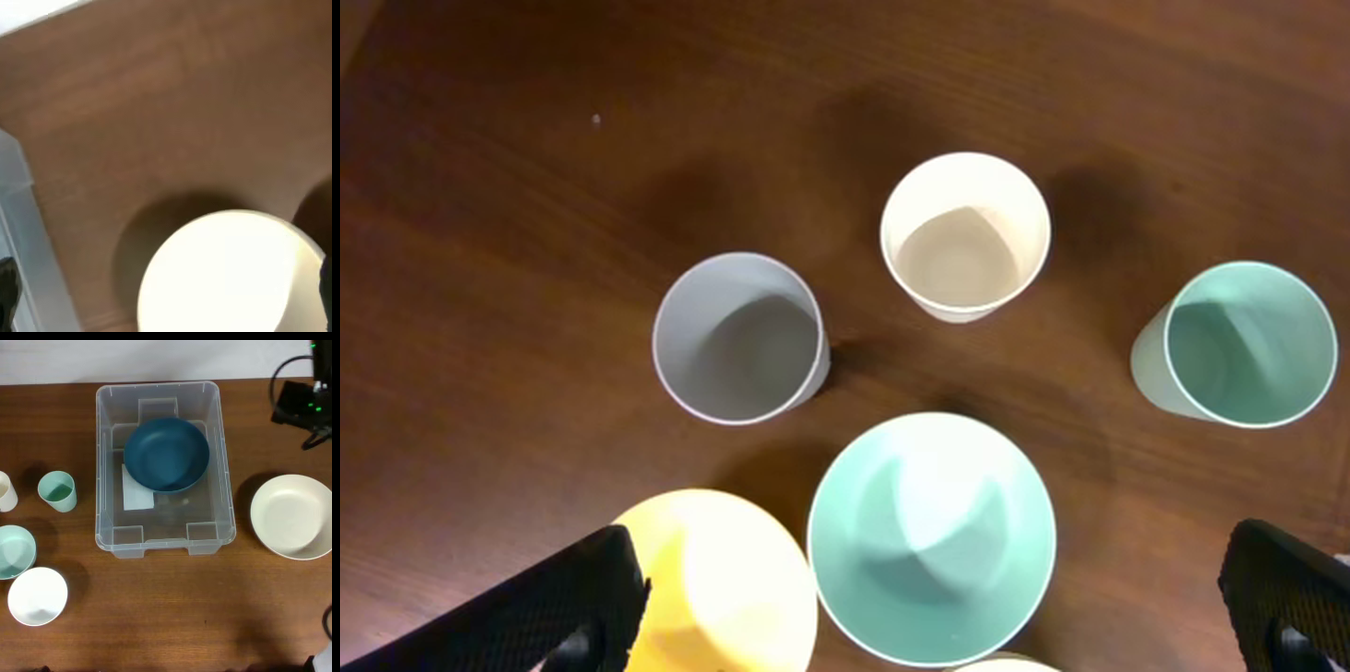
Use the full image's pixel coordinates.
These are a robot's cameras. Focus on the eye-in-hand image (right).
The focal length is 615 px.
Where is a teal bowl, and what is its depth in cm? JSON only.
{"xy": [932, 537], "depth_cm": 33.9}
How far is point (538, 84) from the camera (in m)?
0.389
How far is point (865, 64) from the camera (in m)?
0.389
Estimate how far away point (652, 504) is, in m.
0.308
